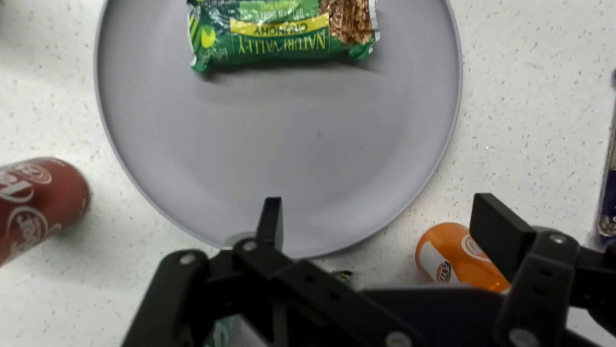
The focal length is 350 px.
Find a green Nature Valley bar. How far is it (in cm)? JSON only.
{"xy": [284, 35], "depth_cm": 23.7}
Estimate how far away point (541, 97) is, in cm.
28.9
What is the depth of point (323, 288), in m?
0.086
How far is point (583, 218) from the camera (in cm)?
31.4
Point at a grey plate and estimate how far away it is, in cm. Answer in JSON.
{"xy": [299, 140], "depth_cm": 27.8}
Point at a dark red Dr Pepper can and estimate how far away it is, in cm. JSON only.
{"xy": [41, 203], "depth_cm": 22.2}
